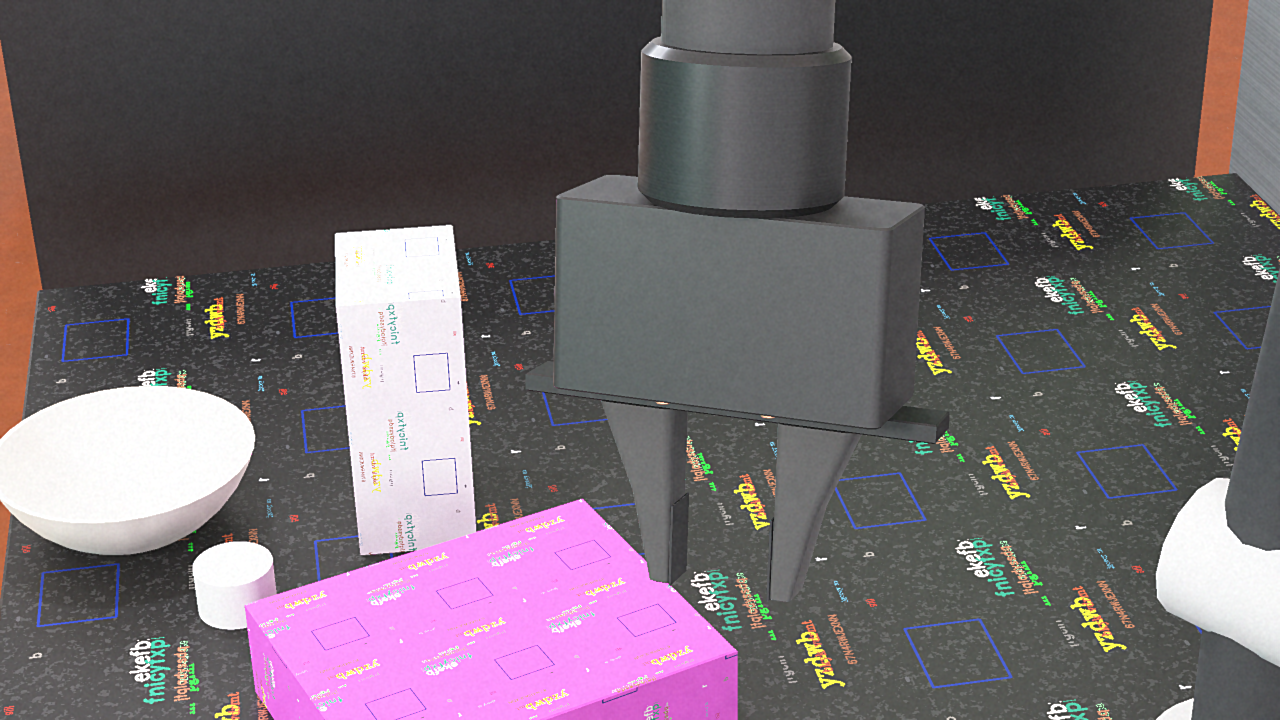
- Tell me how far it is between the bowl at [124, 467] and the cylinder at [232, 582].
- 0.18 meters.
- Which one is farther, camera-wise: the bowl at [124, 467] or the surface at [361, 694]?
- The bowl at [124, 467].
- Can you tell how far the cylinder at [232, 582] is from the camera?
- 1.18 meters.
